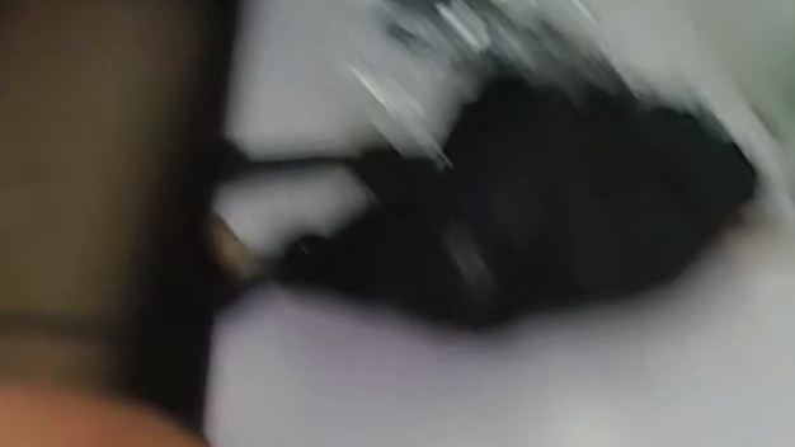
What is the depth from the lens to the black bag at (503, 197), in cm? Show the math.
Edge pixels: (271, 277), (753, 170)
Physical size parallel to the image plane ≈ 24.3 cm
Size in the image = √((753 − 271)² + (277 − 170)²) = 494 px
Focal length ≈ 770 px
Depth = focal length × physical size ÷ size in the image = 770 × 24.3 ÷ 494 = 37.9 cm
